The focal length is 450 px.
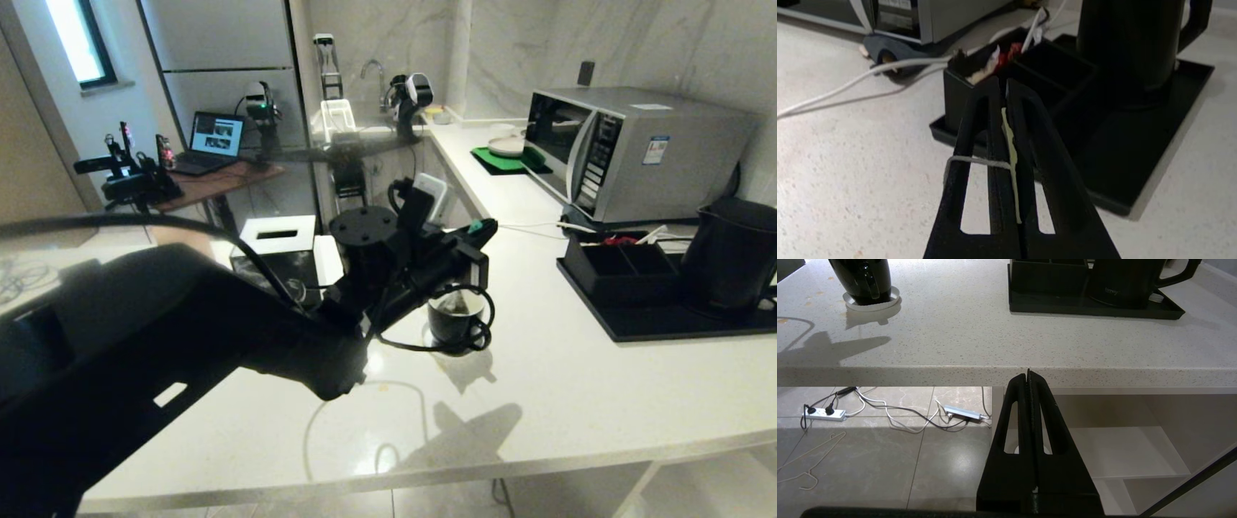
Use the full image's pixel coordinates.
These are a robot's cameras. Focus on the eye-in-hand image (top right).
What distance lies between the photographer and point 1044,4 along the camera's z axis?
3.054ft

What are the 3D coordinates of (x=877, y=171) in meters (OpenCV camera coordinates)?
(-0.138, 0.046, 0.472)

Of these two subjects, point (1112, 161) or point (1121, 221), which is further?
point (1112, 161)

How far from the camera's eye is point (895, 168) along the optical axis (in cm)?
48.0

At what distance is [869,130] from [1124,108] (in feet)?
1.04

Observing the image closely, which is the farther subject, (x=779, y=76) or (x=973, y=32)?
(x=973, y=32)

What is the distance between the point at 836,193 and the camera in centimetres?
44.2

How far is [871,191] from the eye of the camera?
0.45m

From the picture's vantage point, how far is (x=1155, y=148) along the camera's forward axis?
1.681 ft

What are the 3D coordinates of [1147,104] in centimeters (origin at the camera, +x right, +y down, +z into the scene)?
(17.4, -3.2, 58.3)

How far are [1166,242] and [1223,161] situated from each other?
0.506 feet

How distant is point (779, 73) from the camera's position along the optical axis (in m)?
0.67

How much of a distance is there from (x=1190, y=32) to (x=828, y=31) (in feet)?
1.99

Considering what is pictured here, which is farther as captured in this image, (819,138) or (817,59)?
(817,59)

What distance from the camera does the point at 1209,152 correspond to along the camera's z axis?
52.3cm

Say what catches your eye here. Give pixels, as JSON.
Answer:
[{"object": "white cable", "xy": [848, 85]}, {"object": "string", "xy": [971, 160]}]

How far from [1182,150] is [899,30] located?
1.421ft

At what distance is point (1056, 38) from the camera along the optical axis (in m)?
0.75
